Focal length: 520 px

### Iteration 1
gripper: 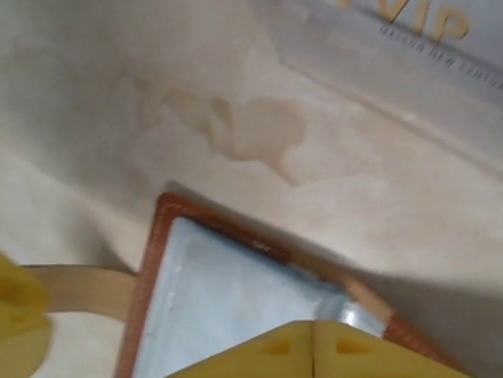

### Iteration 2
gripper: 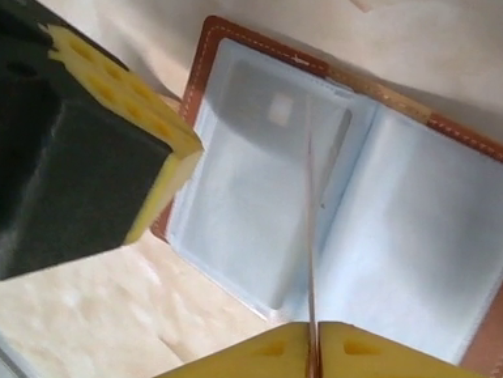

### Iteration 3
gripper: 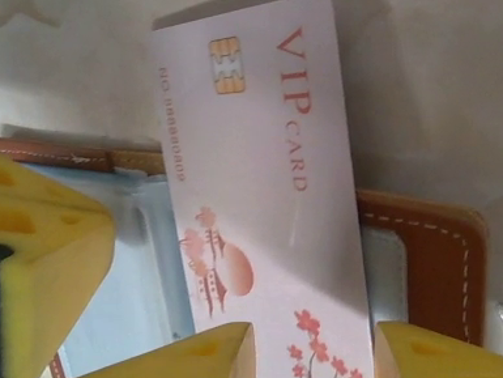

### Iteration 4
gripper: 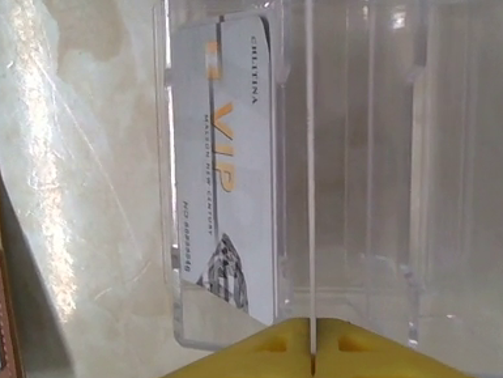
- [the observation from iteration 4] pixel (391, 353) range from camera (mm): 76
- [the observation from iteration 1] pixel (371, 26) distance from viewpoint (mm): 137
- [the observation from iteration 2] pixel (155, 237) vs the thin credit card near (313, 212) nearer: thin credit card near (313, 212)
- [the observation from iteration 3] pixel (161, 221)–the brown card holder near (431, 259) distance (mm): 70
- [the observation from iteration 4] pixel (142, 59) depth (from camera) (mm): 185
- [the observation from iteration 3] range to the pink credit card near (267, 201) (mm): 106
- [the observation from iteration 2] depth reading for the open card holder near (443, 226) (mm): 163
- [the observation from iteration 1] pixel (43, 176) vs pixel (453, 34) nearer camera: pixel (453, 34)
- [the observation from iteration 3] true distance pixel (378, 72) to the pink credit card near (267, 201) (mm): 34
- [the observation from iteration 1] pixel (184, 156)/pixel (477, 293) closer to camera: pixel (477, 293)
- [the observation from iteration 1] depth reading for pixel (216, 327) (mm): 188
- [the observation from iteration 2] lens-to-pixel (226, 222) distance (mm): 213
